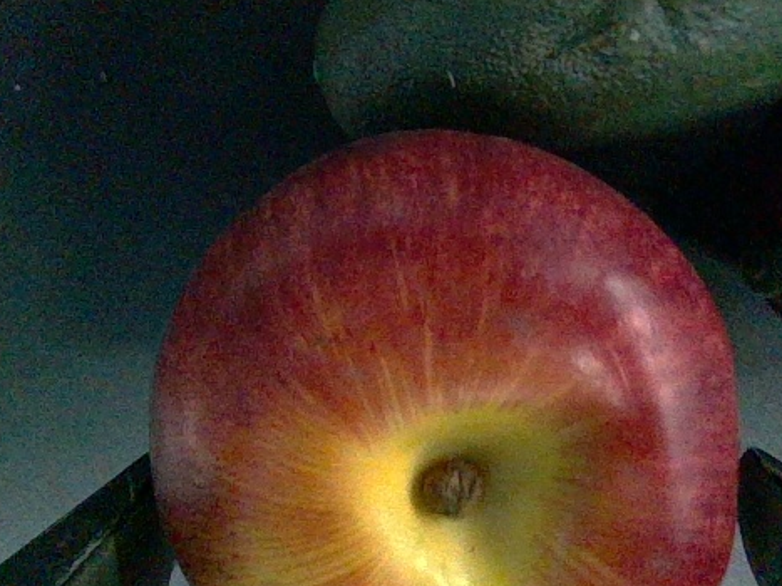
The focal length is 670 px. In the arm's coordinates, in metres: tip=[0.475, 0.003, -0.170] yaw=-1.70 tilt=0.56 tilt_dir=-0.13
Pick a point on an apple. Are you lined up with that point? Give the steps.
Apple: pixel (446, 432)
Where the gripper would land: (456, 469)
Error right in the picture ≈ -0.003 m
Error up in the picture ≈ 0.010 m
Picture right, in the arm's axes = (cos(yaw), sin(yaw)) = (cos(-1.70), sin(-1.70)) = (-0.129, -0.992)
Picture up, in the arm's axes = (-sin(yaw), cos(yaw)) = (0.992, -0.129)
Move = error right × picture right + error up × picture up = -0.003 × (-0.129, -0.992) + 0.010 × (0.992, -0.129) = (0.010, 0.002) m
Goal = tip + move = (0.475, 0.003) + (0.010, 0.002) = (0.485, 0.005) m
Distance to move = √(0.010² + 0.002²) = 0.010 m
Lined up (within 0.02 m)? 0.010 < 0.02, so yes
